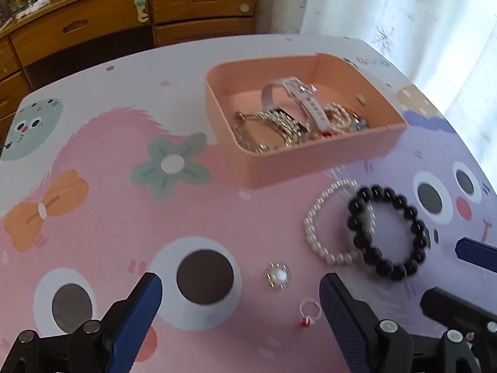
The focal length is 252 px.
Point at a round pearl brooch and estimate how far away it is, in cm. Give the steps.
Position in the image: (278, 275)
Edges: (278, 262), (278, 289)
Span in the image = 289 − 262 = 27 px
Real span ≈ 2.0 cm
Depth = focal length × real span ÷ span in the image = 252 × 2.0 ÷ 27 = 18.7 cm
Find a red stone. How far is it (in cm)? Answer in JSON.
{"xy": [308, 311], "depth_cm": 16.7}
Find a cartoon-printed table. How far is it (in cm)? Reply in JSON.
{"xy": [93, 209], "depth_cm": 19.3}
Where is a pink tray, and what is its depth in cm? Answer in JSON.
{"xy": [325, 155], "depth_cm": 20.1}
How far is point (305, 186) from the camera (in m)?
0.218
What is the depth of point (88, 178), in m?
0.208
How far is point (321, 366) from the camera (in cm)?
14.7
